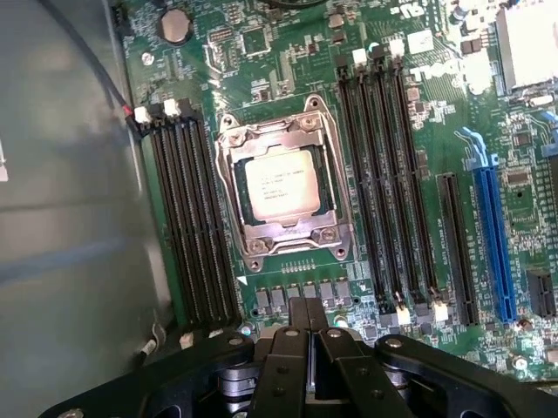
If I'm looking through this camera, how far away is the surface at (500,97) (centimetres)?

19.4

How far is the surface at (500,97) located from the metal-framed socket located at (281,249) (centimetres)?

15.5

Depth to the cpu located at (279,185), please. Use centimetres.

21.1

